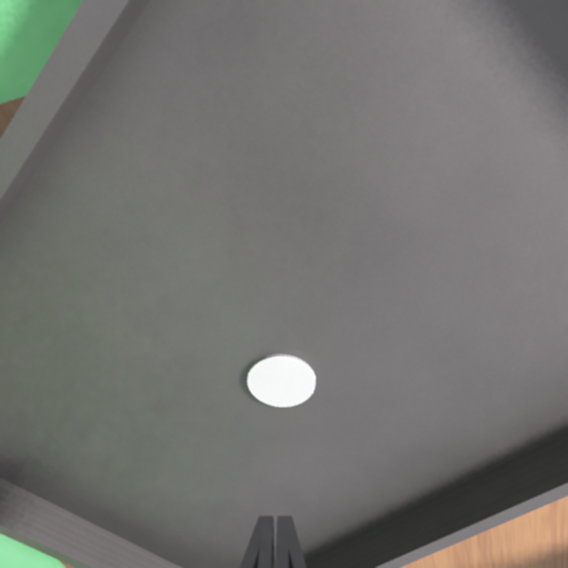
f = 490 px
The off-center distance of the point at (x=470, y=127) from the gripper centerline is 5 cm to the right.
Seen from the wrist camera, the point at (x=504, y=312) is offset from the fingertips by 7 cm to the right.
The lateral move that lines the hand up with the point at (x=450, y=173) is 5 cm to the right.
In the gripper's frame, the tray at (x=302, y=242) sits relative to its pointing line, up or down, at 7 cm up.
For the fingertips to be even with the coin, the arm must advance 6 cm.
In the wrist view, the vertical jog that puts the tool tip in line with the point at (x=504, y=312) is 5 cm up.
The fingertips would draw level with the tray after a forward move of 4 cm.
